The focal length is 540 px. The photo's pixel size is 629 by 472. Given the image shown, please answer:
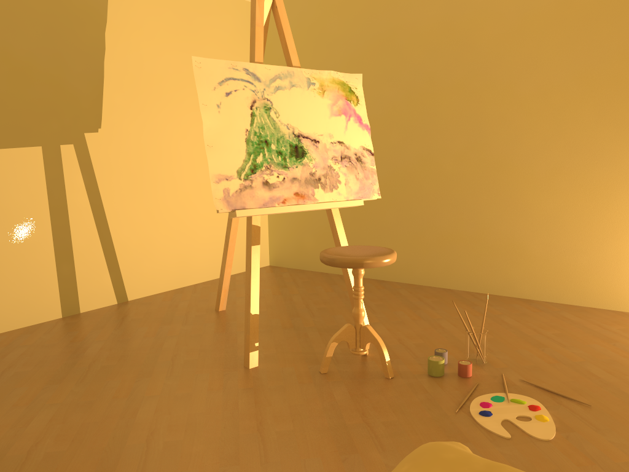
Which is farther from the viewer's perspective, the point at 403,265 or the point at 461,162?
the point at 403,265

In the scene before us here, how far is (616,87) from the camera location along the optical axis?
3219 millimetres

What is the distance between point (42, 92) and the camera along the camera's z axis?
129 inches

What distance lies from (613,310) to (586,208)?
2.14 feet

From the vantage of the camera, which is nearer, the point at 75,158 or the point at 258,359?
the point at 258,359

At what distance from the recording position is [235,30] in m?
4.51

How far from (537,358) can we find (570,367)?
0.52 ft

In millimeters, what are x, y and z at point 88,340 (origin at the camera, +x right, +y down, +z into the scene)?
(-1245, 578, 3004)

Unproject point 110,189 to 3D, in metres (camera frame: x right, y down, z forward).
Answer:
(-1.38, -0.31, 3.68)

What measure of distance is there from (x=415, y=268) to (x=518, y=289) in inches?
30.3

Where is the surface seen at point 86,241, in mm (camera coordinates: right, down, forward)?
(-1494, 34, 3567)

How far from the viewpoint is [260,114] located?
8.72 ft

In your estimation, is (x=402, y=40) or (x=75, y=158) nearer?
(x=75, y=158)

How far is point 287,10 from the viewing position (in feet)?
15.0

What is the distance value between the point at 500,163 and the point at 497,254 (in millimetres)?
623

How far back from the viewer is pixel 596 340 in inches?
112

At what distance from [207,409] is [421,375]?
3.10 feet

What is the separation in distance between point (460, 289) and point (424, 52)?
172 cm

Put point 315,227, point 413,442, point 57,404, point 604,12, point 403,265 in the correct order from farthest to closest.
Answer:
point 315,227 → point 403,265 → point 604,12 → point 57,404 → point 413,442

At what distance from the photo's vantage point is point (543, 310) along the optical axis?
11.2 ft

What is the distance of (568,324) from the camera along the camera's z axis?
311 cm

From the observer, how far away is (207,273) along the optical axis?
4444 millimetres

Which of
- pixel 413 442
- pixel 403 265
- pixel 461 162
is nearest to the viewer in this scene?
pixel 413 442
